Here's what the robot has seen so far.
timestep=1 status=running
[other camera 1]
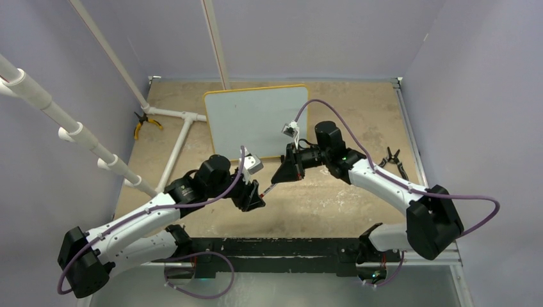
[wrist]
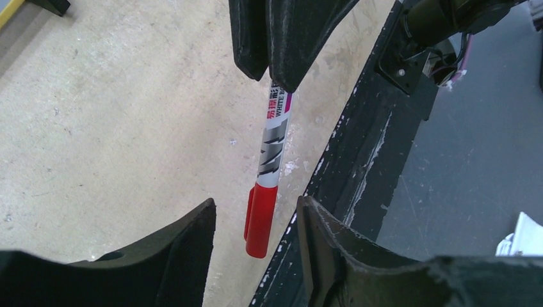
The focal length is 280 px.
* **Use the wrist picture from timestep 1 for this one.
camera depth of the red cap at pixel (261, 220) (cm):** 12.7
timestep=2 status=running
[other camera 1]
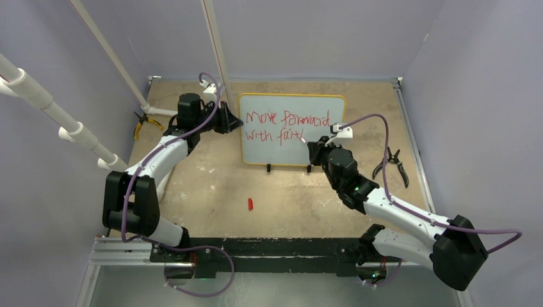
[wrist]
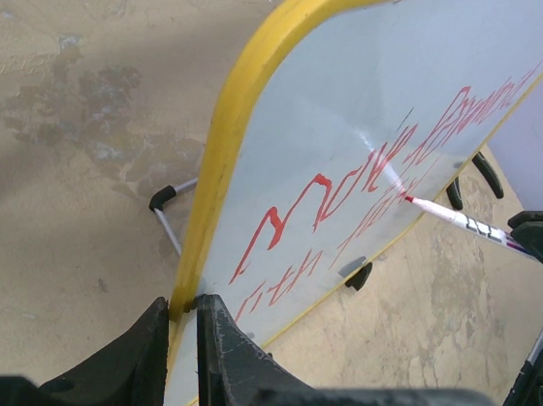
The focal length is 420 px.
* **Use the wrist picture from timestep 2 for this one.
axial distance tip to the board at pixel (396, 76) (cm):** 3.3
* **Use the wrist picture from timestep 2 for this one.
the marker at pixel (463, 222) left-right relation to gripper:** right
